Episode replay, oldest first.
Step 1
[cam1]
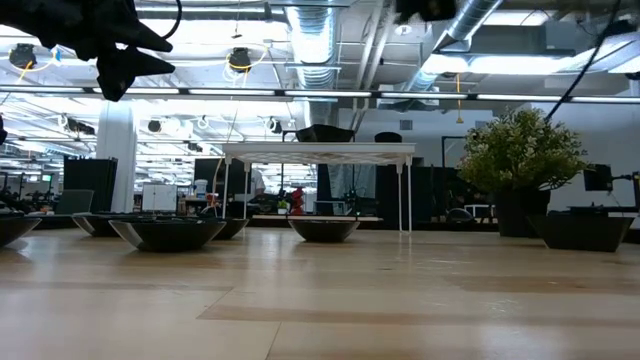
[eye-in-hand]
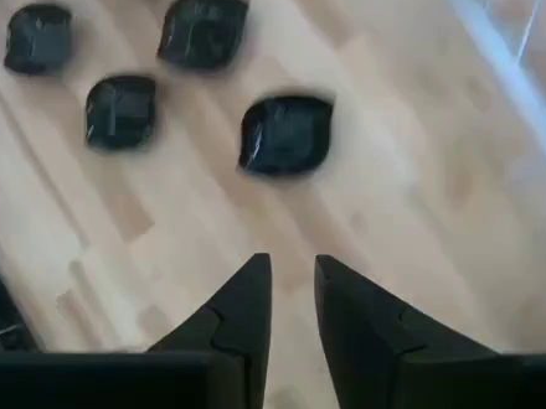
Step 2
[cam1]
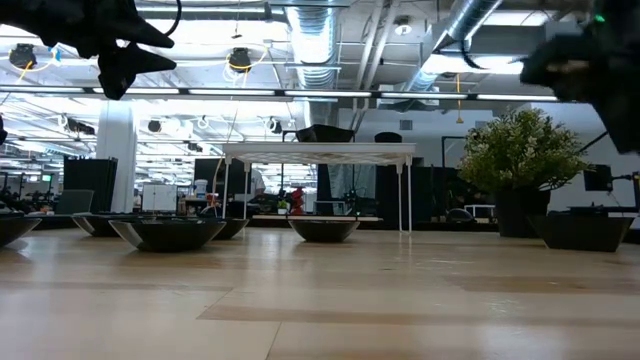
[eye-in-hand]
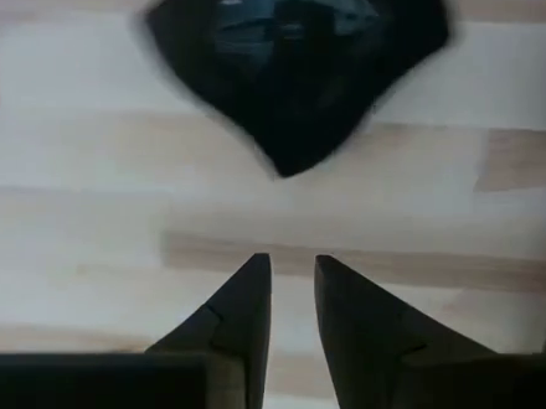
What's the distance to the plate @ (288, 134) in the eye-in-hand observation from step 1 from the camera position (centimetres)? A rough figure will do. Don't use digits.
thirty-nine centimetres
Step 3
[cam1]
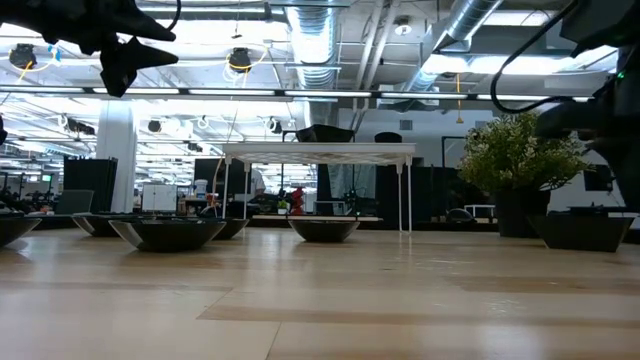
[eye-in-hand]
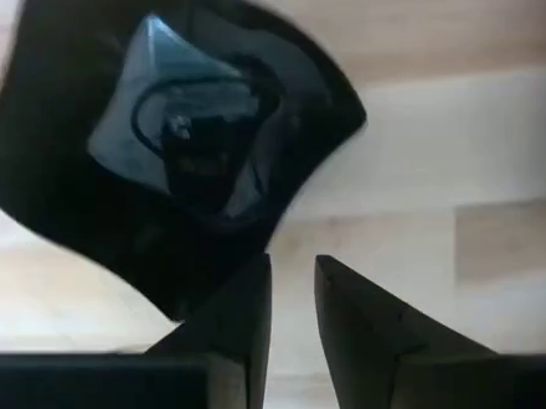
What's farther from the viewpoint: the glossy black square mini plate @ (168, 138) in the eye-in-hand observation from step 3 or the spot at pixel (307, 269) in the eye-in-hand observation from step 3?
the spot at pixel (307, 269) in the eye-in-hand observation from step 3
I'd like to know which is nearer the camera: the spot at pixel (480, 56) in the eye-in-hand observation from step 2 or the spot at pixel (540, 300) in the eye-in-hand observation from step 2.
the spot at pixel (480, 56) in the eye-in-hand observation from step 2
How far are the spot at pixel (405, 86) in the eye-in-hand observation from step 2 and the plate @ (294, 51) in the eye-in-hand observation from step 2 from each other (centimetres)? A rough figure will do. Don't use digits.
five centimetres
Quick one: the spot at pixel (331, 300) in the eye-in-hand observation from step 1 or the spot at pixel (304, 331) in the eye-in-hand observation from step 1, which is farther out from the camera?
the spot at pixel (304, 331) in the eye-in-hand observation from step 1
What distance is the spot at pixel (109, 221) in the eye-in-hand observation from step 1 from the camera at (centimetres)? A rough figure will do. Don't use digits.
forty-seven centimetres
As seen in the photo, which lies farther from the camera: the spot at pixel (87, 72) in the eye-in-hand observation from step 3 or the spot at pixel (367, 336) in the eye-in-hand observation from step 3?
the spot at pixel (87, 72) in the eye-in-hand observation from step 3
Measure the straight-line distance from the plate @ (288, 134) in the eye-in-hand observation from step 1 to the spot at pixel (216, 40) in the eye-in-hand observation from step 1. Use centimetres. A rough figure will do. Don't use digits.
twelve centimetres
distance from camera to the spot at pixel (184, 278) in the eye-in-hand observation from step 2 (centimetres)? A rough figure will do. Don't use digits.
twenty-four centimetres
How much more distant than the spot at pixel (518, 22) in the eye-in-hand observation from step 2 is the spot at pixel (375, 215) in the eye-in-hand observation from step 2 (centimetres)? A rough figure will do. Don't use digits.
four centimetres
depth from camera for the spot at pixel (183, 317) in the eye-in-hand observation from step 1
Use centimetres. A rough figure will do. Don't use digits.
forty-five centimetres
